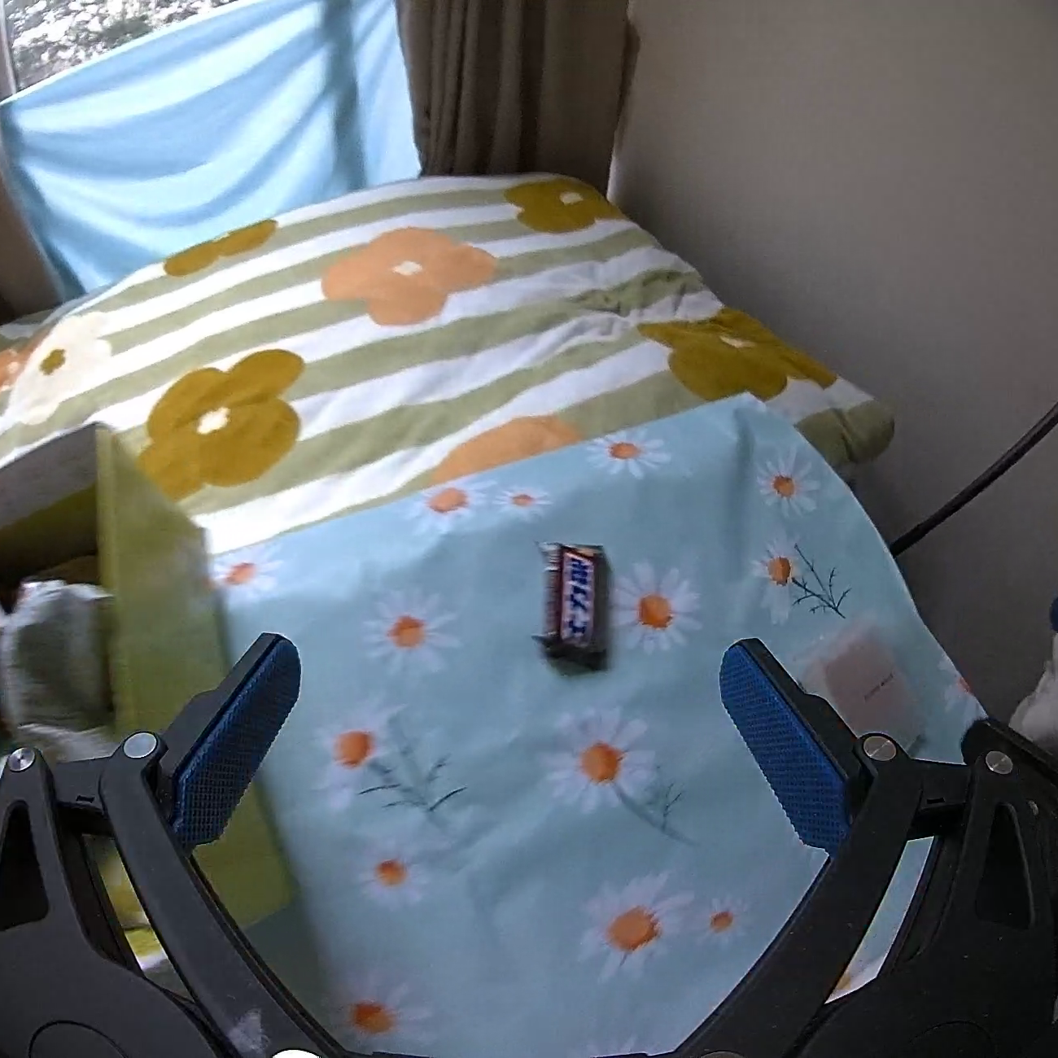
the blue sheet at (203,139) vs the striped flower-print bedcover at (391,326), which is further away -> The blue sheet.
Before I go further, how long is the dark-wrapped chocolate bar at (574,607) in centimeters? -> ~7.6 centimeters.
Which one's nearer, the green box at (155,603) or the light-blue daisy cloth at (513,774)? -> The green box.
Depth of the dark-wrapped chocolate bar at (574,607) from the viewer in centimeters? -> ~27.2 centimeters.
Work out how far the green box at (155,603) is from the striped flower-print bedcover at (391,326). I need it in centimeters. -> ~60.6 centimeters.
